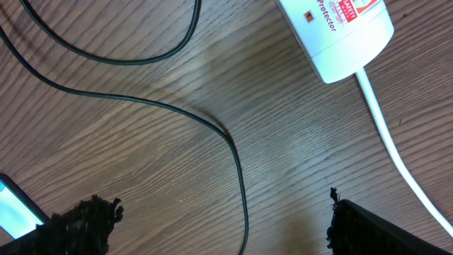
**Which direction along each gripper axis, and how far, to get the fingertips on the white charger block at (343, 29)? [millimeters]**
right: 92 mm, then up: 66 mm, then forward: 121 mm

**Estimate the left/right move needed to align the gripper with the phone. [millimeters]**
left: 288 mm

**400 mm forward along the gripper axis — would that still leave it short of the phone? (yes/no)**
no

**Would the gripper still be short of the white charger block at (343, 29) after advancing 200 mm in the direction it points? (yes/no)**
no

